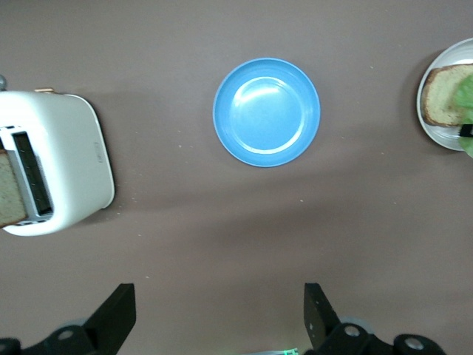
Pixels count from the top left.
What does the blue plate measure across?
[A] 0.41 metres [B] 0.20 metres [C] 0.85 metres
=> B
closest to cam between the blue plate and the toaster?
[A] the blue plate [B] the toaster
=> B
